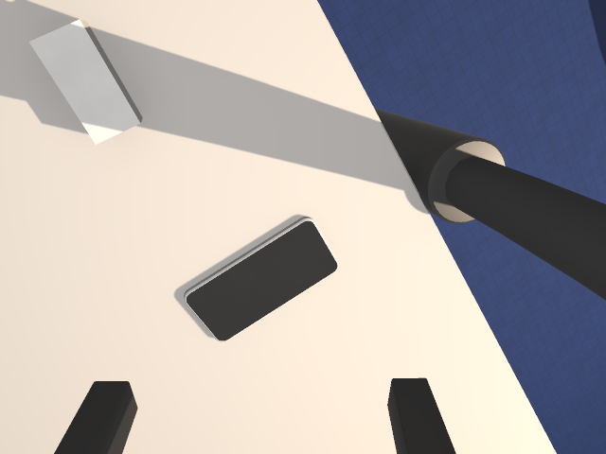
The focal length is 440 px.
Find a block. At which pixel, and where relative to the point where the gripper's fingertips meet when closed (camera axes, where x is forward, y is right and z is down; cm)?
(87, 80), offset (19.7, -14.1, -14.6)

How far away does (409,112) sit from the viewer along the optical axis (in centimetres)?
136.9

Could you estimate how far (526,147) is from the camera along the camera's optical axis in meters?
1.537

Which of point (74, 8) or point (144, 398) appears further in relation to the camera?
point (144, 398)

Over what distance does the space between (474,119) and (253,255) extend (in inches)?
49.21

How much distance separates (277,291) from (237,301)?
0.041 meters

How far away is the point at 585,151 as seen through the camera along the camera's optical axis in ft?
5.300

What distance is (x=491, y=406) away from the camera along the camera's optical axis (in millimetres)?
611

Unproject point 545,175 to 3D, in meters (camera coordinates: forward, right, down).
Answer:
(1.605, 0.886, -0.188)

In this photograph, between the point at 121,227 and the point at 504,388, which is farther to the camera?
the point at 504,388

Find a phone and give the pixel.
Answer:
[262,279]

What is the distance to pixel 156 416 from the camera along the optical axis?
1.528 feet

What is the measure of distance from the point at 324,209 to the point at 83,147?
0.217 meters

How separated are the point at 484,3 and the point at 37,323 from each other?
1.416 metres

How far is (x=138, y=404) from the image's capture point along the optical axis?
1.490 feet

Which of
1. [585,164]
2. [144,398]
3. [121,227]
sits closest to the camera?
[121,227]

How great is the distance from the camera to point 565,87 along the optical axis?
4.894 feet

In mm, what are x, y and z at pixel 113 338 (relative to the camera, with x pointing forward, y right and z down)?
(420, -181, 106)

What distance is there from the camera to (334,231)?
1.453 ft
